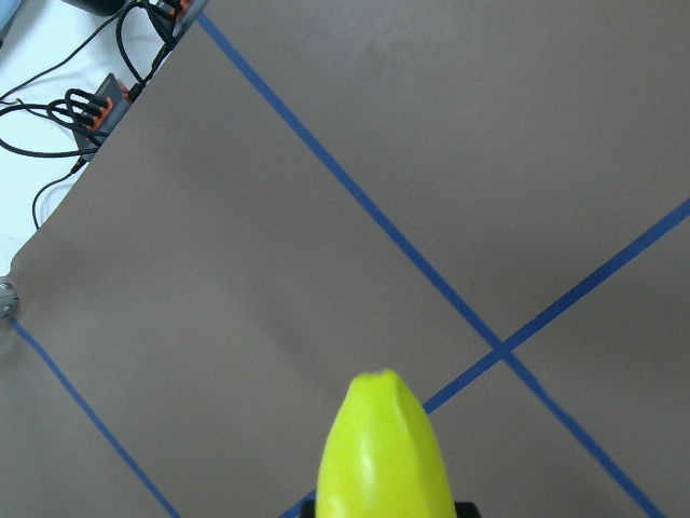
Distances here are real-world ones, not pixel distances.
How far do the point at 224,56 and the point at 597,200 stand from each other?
0.340 meters

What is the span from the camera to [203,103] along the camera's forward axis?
0.464 meters

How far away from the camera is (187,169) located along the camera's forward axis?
1.572 ft

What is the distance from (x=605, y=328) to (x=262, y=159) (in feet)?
1.057

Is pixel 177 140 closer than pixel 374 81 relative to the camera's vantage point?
No

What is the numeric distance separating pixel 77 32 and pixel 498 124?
533 millimetres

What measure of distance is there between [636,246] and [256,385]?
14.00 inches

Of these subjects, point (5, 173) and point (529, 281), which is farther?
point (5, 173)

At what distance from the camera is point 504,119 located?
391mm

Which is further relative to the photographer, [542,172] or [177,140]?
[177,140]

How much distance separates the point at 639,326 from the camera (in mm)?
382

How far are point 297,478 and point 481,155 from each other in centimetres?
35.1

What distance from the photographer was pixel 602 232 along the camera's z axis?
38.1 centimetres

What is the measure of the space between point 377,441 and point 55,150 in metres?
0.662

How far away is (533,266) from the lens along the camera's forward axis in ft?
1.310

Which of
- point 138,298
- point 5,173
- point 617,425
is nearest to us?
point 617,425

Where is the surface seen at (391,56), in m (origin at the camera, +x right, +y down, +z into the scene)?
(0.038, -0.165, 0.409)

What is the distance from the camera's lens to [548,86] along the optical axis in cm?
37.8

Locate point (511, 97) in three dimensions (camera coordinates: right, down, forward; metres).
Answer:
(0.129, -0.124, 0.387)

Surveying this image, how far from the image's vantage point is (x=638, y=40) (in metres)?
0.357

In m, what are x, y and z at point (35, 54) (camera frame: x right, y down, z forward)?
(-0.400, -0.261, 0.637)

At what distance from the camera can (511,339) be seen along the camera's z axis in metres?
0.412

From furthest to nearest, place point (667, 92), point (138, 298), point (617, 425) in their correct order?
1. point (138, 298)
2. point (617, 425)
3. point (667, 92)
